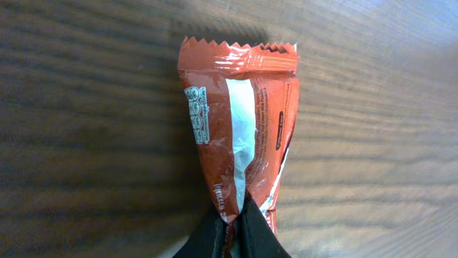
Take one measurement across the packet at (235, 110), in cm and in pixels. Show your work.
Real size ≈ 6.4 cm
Opposite edges: (229, 224), (240, 46)
Size in the image = √((240 - 229)² + (224 - 46)²) = 178 px
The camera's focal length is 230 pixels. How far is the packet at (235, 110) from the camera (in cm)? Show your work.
Depth = focal length · real size / size in the image = 230 · 6.4 / 178 = 8.3 cm
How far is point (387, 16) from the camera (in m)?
0.181
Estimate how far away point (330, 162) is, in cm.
14.3
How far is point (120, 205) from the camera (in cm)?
8.2
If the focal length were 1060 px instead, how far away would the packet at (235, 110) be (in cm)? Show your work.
Depth = focal length · real size / size in the image = 1060 · 6.4 / 178 = 38.1 cm
